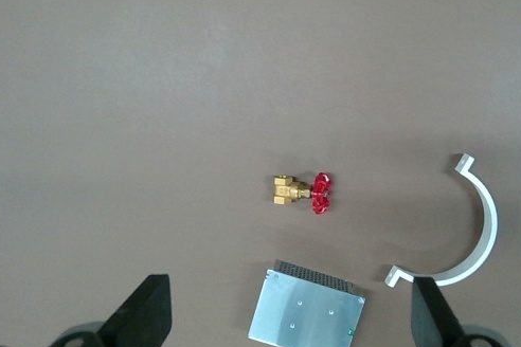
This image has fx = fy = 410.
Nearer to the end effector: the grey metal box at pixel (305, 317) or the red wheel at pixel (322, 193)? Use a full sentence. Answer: Of the red wheel at pixel (322, 193) and the grey metal box at pixel (305, 317), the one the claw is nearest to is the red wheel.
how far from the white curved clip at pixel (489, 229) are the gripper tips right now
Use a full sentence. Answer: The white curved clip at pixel (489, 229) lies roughly 431 millimeters from the fingertips.
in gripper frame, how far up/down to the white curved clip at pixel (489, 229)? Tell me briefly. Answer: Move 78 millimeters down.
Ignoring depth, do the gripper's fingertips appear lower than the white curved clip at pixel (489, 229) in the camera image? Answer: Yes.
